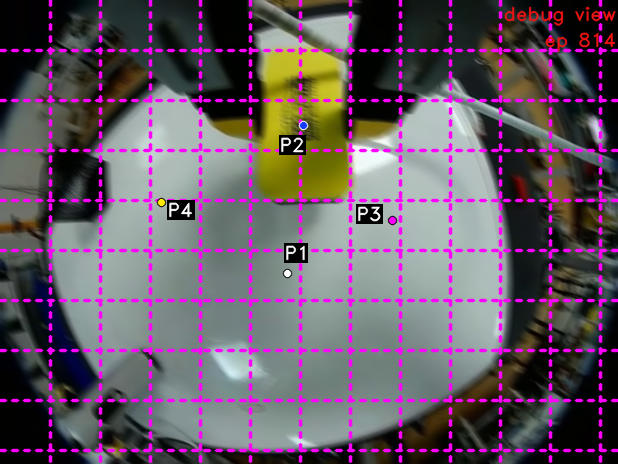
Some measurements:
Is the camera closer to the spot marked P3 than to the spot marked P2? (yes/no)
No

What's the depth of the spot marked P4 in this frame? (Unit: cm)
About 17.0 centimetres

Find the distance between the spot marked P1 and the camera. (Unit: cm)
About 17.0 centimetres

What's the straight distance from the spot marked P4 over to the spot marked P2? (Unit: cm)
About 16.6 centimetres

